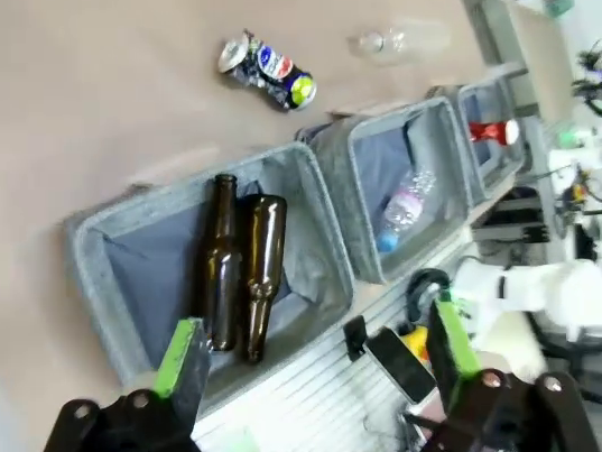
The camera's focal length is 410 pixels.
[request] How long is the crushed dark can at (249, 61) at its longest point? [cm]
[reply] 13.1 centimetres
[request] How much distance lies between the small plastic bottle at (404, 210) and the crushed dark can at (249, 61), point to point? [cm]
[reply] 32.3 centimetres
